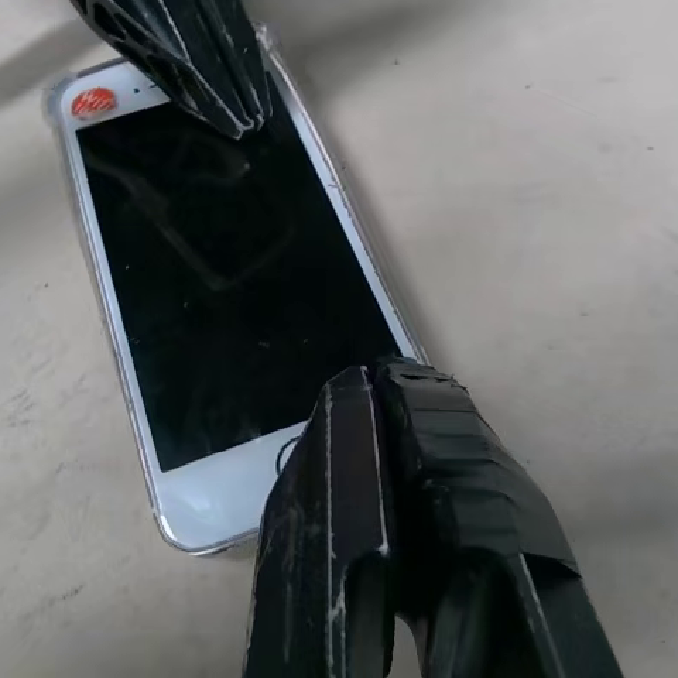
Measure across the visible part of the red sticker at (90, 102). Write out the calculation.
Actual span ~ 1.2 cm
Endpoints: (69, 110), (114, 94)
Apparent span = sqrt((114 - 69)**2 + (110 - 94)**2) = 48 px
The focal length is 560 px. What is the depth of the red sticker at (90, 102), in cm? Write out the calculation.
Distance from the camera = focal length * actual span / apparent span = 560 * 1.2 / 48 = 14.0 cm
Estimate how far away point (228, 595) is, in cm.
10.1
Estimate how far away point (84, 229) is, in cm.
12.5
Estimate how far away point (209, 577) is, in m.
0.102
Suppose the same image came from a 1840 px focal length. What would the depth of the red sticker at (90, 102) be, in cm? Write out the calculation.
Distance from the camera = focal length * actual span / apparent span = 1840 * 1.2 / 48 = 46.0 cm
